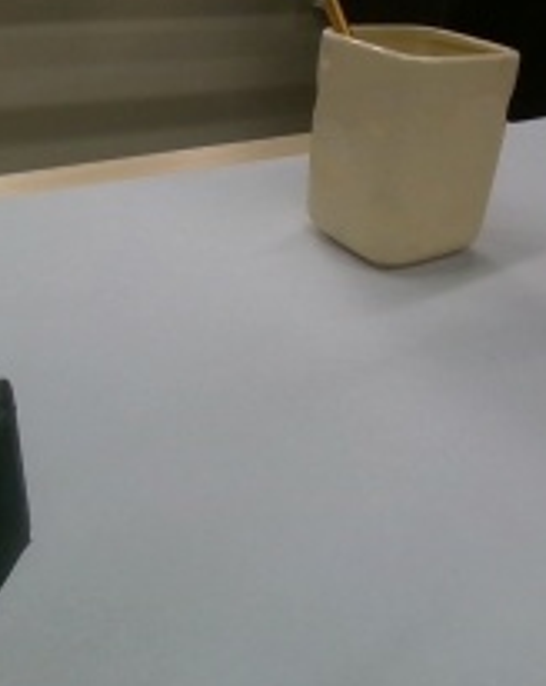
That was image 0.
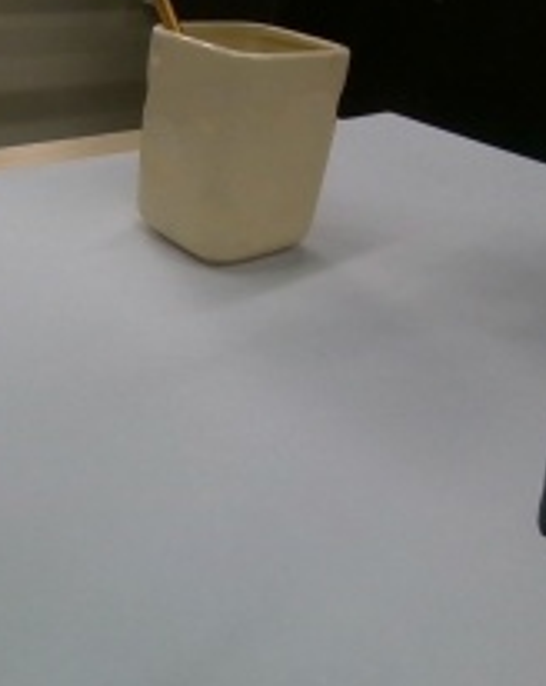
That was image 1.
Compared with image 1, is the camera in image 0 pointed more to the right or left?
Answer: Left
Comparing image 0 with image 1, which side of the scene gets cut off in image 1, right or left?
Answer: Left
